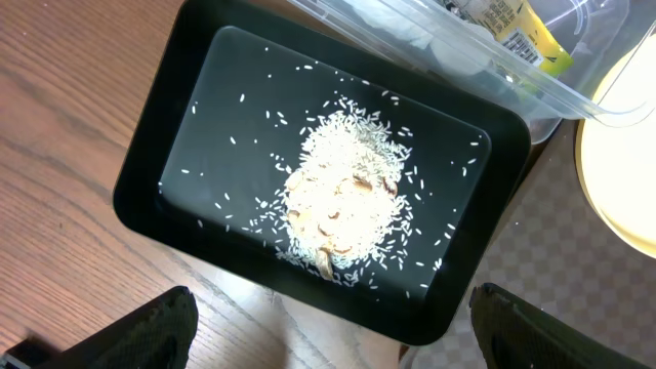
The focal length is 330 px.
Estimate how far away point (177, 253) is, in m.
0.291
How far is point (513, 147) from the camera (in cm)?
25.0
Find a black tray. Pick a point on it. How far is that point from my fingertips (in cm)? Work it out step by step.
Where the fingertips would meet: pixel (327, 303), depth ≈ 9.5 cm
Black tray: pixel (236, 45), depth ≈ 27.5 cm
Ahead = object depth - fingertip depth = 27.5 - 9.5 = 18.0 cm
Right of the fingertips ≈ -7.7 cm
Down from the fingertips ≈ -15.0 cm
Total distance = √(ahead² + right² + down²) = √(18.0² + (-7.7)² + (-15.0)²) = 24.7 cm
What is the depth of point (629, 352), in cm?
28.4
